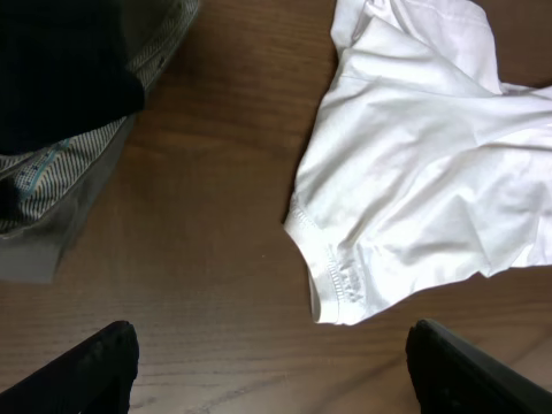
camera depth of the white cloth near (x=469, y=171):
38.0 centimeters.
sideways alignment to the white cloth:
Right 20.0 centimeters.
